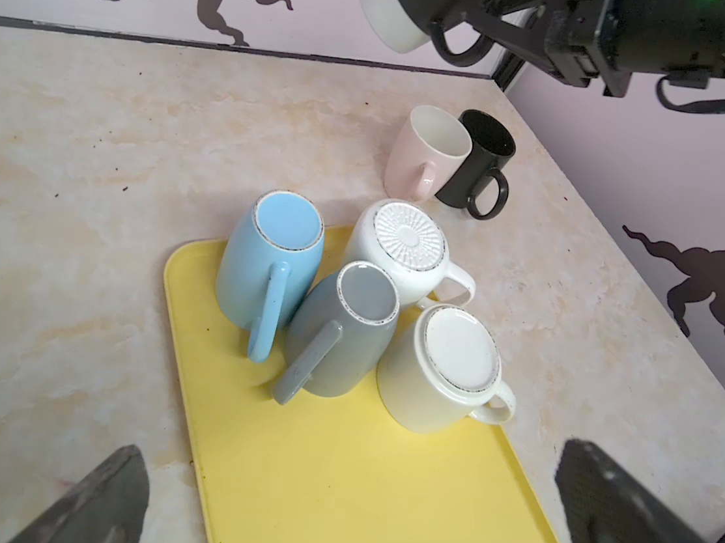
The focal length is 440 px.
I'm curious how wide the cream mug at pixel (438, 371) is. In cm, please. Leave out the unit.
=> 10.6
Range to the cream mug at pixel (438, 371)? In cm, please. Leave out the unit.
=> 34.0
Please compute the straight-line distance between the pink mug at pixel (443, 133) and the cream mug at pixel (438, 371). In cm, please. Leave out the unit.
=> 29.5
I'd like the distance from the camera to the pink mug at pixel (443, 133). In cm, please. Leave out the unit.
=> 53.9
